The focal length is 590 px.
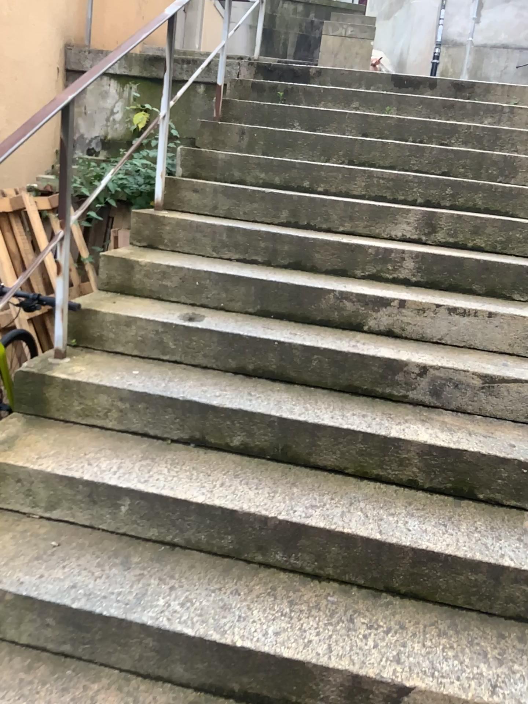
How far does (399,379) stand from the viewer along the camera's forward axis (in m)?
2.15

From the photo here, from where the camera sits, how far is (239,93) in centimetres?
400

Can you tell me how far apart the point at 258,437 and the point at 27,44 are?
349cm

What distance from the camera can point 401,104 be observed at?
3.90 metres

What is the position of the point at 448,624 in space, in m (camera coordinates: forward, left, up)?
(1.56, -0.49, -0.74)

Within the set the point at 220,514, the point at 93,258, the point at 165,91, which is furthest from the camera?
the point at 165,91

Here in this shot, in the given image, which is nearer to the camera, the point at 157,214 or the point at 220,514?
the point at 220,514

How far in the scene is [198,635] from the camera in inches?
56.6

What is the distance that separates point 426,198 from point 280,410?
1706mm

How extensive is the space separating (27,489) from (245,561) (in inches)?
27.4

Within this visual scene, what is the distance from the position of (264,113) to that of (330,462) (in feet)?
8.69

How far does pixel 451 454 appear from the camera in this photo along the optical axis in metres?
1.87

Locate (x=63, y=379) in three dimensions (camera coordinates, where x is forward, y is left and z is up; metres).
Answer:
(2.06, 0.70, -0.12)

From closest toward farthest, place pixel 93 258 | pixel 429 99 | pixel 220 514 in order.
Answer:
pixel 220 514 → pixel 93 258 → pixel 429 99

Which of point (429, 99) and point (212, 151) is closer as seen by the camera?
point (212, 151)

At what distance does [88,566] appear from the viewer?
162 centimetres

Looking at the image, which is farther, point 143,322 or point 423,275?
point 423,275

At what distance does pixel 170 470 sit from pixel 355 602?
2.17 feet

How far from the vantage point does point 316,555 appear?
5.48 feet

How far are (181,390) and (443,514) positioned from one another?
0.92m

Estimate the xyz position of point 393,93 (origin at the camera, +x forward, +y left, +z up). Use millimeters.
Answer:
(4012, -885, 1703)

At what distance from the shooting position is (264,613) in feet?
4.99

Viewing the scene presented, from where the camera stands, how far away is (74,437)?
198cm
